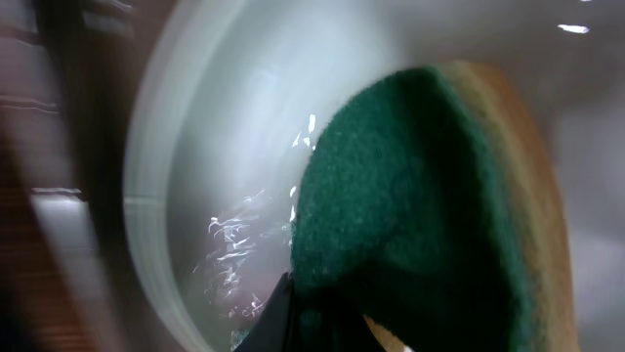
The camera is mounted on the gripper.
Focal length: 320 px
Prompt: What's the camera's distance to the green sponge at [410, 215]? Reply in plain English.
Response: The depth is 84 millimeters.

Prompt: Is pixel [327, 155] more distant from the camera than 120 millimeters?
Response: nope

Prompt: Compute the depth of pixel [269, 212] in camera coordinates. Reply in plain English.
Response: 96 millimeters, roughly.

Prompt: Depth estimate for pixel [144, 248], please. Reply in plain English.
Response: Maybe 100 millimeters.

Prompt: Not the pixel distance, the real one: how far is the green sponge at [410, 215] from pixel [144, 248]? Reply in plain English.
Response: I'd say 82 millimeters.

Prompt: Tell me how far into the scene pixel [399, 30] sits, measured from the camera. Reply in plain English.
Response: Around 75 millimeters.

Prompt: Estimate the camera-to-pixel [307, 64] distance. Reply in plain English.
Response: The depth is 78 millimeters.

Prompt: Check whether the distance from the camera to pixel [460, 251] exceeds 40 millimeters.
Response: yep

